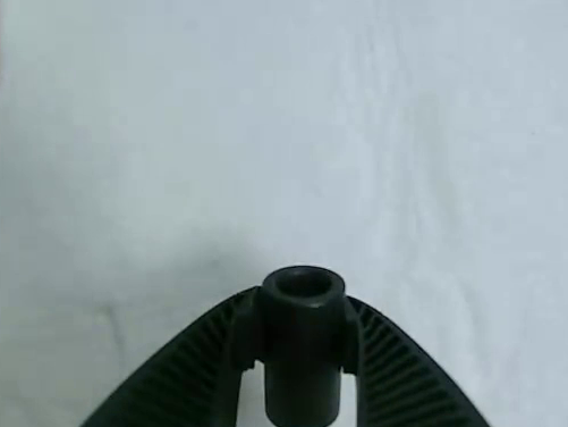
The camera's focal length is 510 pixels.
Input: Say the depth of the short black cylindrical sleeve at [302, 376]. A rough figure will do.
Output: 0.12 m.
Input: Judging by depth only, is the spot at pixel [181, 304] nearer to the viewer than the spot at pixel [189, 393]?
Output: No.
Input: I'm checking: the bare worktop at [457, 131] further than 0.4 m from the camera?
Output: No.
